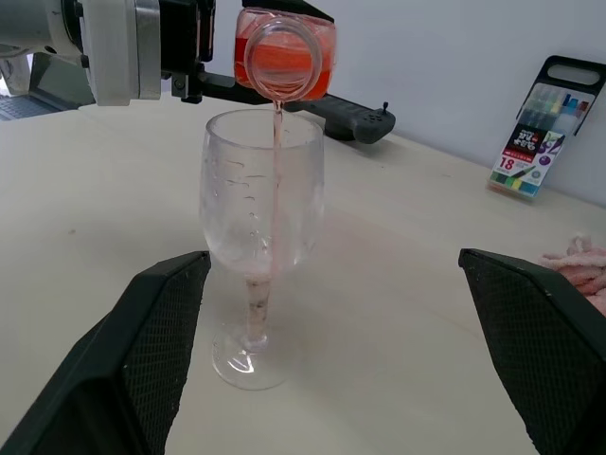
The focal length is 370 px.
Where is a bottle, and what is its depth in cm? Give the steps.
Position in the image: (285, 49)
Endpoints: (235, 49), (333, 63)
Span in the image = sqrt((333 - 235)^2 + (63 - 49)^2) = 99 px
Physical span ≈ 5.7 cm
Depth = focal length * physical span / span in the image = 370 * 5.7 / 99 = 21.3 cm
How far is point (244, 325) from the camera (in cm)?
30.1
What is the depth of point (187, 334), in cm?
8.5
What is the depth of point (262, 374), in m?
0.27
